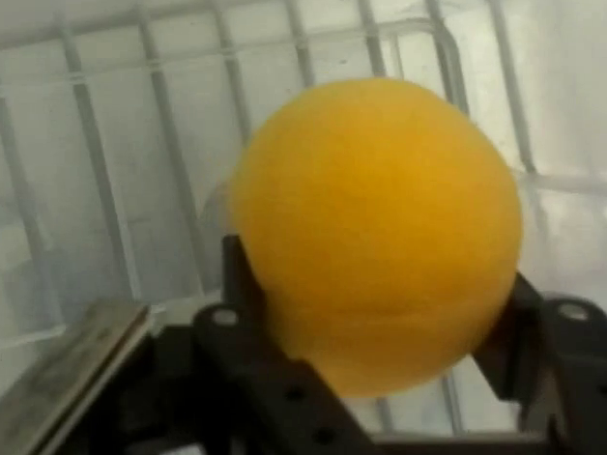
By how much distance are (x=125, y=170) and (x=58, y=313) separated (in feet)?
0.133

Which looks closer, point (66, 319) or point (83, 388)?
point (83, 388)

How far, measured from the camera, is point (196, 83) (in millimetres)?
184

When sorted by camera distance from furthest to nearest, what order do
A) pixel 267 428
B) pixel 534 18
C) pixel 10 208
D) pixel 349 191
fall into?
pixel 534 18
pixel 10 208
pixel 349 191
pixel 267 428

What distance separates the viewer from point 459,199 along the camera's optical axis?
0.136 meters

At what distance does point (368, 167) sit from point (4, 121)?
0.313 ft

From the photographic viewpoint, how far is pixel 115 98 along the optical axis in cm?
17.9

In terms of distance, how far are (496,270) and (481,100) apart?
8.2cm

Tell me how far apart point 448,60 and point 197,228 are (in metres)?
0.085

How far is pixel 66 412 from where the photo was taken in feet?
0.323

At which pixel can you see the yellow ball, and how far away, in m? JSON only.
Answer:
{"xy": [376, 215], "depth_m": 0.134}

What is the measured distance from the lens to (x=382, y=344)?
0.449ft

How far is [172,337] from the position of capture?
124 mm

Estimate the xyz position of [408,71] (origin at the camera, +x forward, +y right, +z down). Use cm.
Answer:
(20.0, 2.9, -4.4)

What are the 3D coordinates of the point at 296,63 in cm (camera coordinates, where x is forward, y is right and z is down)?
(19.1, -0.2, -4.4)

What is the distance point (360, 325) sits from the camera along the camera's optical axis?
13.5 cm

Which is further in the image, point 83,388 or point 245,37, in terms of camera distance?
point 245,37

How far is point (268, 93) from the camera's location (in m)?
0.189
